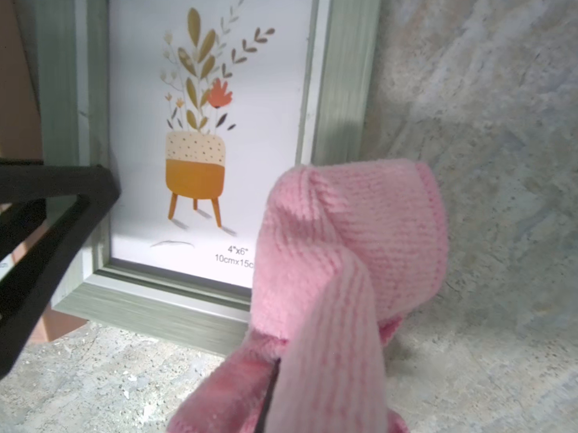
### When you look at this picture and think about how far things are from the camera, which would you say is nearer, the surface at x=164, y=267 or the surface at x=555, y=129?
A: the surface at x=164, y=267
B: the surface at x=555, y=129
B: the surface at x=555, y=129

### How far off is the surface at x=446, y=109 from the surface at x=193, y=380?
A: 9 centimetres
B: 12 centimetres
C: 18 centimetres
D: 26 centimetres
C: 18 centimetres

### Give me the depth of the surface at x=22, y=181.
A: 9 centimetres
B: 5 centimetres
A: 9 centimetres

